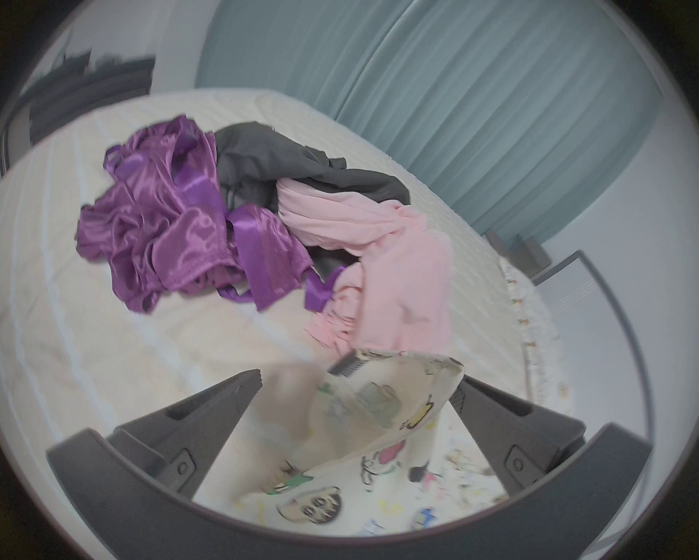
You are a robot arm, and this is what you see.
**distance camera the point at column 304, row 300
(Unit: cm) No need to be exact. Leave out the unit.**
19

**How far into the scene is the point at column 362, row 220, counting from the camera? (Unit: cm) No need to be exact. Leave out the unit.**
16

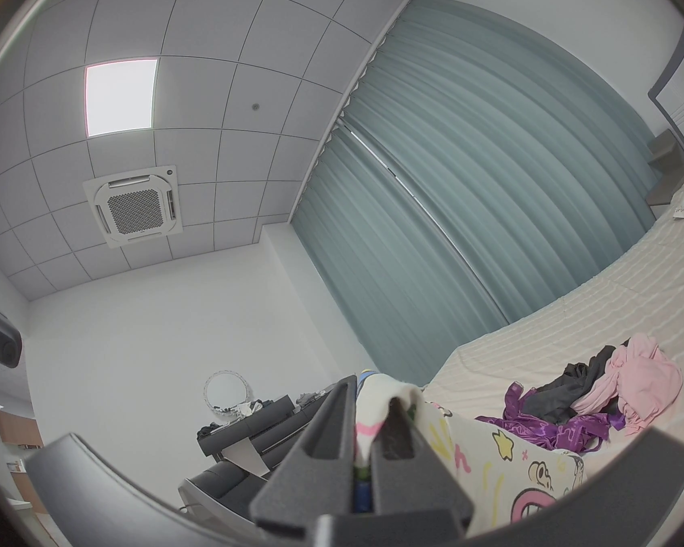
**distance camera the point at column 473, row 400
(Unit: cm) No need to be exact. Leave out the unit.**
65

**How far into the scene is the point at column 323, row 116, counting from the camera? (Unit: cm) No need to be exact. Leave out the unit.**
194

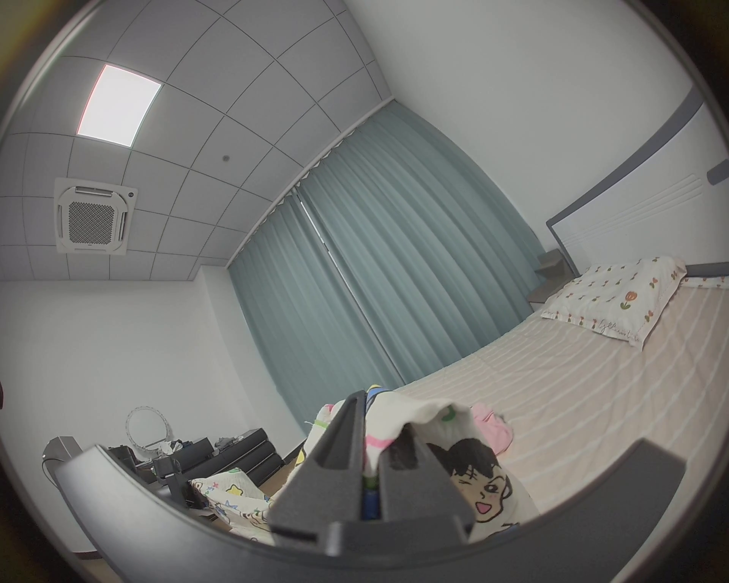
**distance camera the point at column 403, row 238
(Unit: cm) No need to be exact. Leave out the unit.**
170

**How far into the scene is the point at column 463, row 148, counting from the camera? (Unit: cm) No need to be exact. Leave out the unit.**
141

